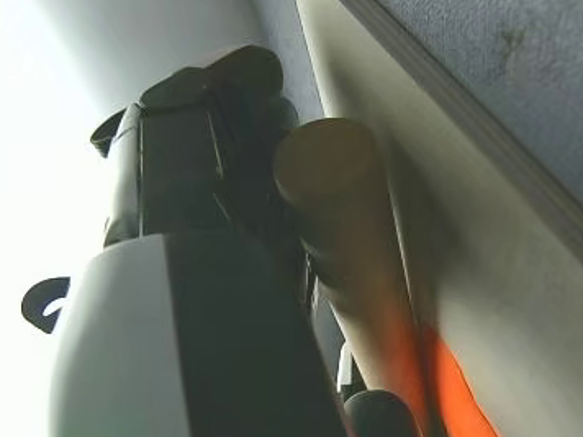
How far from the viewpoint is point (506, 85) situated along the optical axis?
0.088m

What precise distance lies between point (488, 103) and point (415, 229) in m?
0.055

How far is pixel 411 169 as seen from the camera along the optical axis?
0.423 feet

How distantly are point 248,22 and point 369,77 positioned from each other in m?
0.163

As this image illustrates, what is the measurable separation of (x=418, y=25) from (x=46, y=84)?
8.97 inches

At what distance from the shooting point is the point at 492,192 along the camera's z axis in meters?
0.094

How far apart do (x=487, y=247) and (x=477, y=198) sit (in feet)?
0.038

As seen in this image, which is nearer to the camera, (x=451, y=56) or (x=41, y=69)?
(x=451, y=56)

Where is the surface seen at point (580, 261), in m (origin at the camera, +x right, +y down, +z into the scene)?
(0.044, 0.006, 0.074)

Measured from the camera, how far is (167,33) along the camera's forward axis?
0.905 feet

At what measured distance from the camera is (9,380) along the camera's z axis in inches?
15.62

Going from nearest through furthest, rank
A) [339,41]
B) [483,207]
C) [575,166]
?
[575,166]
[483,207]
[339,41]

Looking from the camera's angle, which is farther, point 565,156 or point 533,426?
point 533,426

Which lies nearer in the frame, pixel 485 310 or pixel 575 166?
pixel 575 166

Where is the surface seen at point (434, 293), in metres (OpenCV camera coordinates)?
(0.044, 0.023, 0.153)

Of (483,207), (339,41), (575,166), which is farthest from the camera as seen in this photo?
(339,41)

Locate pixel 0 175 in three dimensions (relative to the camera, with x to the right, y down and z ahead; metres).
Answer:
(-0.160, -0.022, 0.305)

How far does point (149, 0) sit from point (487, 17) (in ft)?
0.705

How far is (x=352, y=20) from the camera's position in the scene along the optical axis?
0.415ft

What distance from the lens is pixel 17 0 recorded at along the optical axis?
25.7cm

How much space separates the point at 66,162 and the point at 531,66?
28.1 cm

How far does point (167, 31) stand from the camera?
0.275 meters

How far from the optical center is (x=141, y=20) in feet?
0.887
